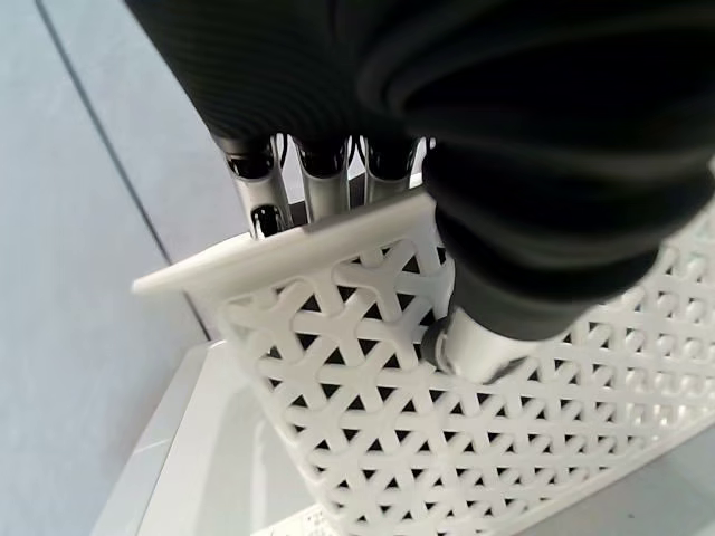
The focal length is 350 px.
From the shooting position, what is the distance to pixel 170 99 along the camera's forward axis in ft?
1.537

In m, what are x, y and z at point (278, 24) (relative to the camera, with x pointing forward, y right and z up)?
(0.054, -0.013, 0.041)

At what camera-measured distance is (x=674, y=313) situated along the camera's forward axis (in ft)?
0.483

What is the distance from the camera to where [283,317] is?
0.109 m

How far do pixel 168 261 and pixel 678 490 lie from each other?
56.5 centimetres

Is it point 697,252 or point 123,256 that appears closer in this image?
point 697,252

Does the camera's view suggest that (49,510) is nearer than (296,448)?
No

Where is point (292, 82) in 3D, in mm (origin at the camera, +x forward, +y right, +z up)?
(63, -13, 38)

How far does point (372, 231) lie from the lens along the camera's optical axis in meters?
0.108

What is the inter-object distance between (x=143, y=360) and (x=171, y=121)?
34.4 cm

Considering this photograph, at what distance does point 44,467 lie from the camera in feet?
1.679

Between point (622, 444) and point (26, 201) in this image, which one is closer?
point (622, 444)

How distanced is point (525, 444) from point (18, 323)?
0.632 m

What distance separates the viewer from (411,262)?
119 millimetres

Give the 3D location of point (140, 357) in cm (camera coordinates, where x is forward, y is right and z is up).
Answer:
(51.9, -33.1, -10.1)

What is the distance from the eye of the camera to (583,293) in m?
0.066

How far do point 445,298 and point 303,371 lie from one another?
0.179ft

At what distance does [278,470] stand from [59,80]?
55.4 cm

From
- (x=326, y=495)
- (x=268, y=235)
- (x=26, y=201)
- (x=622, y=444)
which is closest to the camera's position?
(x=268, y=235)

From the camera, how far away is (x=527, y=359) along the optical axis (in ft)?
0.435

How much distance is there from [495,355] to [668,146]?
5.9cm

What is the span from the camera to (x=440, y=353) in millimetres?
113

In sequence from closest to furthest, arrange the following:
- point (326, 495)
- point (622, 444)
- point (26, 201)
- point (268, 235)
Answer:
point (268, 235)
point (326, 495)
point (622, 444)
point (26, 201)
